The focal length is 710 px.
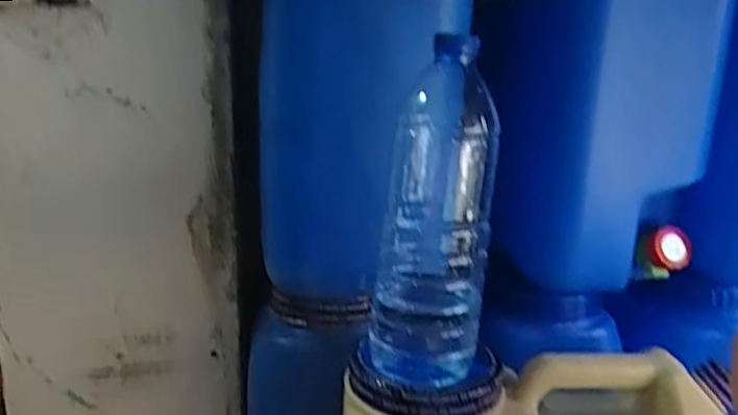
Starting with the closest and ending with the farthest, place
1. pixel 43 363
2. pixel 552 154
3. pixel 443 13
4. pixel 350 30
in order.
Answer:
pixel 350 30
pixel 443 13
pixel 552 154
pixel 43 363

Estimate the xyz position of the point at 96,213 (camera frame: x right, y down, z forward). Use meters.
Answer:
(-0.300, 0.006, 0.780)

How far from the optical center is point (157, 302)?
0.78m

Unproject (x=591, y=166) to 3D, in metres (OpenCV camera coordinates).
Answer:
(0.206, -0.038, 0.657)

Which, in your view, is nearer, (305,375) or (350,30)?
(350,30)

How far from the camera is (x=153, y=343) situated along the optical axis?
2.561 feet

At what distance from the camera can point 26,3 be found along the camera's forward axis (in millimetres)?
618

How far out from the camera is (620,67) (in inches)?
24.65

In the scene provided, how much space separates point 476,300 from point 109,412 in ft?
1.62

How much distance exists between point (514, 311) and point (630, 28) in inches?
11.22

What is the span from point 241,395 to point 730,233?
1.818ft

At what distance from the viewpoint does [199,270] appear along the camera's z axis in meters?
0.78

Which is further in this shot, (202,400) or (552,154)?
(202,400)

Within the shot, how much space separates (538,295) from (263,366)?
0.942 ft

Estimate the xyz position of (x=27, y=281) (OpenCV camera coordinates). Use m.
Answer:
(-0.378, 0.081, 0.785)

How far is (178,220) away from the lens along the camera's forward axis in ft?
2.55

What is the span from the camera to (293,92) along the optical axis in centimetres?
56.6

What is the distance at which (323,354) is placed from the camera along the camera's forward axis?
0.67m

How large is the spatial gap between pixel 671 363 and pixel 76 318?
1.954 ft

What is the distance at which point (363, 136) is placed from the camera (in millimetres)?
720

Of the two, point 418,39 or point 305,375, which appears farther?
point 305,375

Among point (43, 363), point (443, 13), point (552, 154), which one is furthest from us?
point (43, 363)

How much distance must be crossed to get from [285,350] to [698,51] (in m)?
0.48
